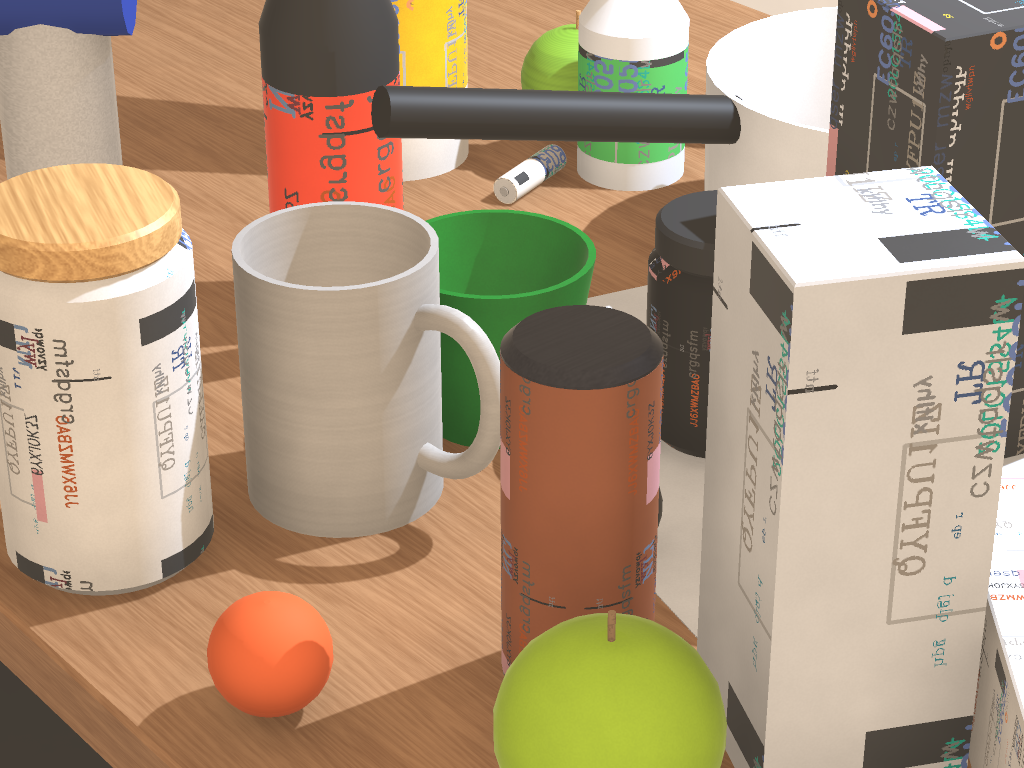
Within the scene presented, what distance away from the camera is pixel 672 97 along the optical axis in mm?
1007

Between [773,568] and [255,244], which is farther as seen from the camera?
[255,244]

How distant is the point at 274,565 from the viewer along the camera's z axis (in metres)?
0.864

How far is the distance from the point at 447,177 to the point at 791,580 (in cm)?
52.9

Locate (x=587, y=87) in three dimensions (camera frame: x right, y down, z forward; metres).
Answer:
(0.038, -0.149, 1.150)

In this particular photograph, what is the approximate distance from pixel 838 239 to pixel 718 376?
7.5 centimetres

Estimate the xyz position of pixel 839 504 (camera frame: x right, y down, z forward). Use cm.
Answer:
(9.8, 3.6, 68.2)

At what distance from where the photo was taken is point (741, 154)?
3.360 ft

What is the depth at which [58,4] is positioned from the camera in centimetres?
86.9

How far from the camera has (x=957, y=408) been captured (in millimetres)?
675

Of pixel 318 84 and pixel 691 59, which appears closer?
pixel 318 84

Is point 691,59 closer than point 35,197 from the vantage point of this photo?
No

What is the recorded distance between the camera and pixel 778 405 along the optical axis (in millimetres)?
668

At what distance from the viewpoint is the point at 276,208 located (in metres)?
1.010

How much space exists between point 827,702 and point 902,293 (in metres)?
0.143

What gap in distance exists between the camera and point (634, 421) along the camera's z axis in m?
0.730

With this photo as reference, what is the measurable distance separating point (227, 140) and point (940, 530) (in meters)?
0.624
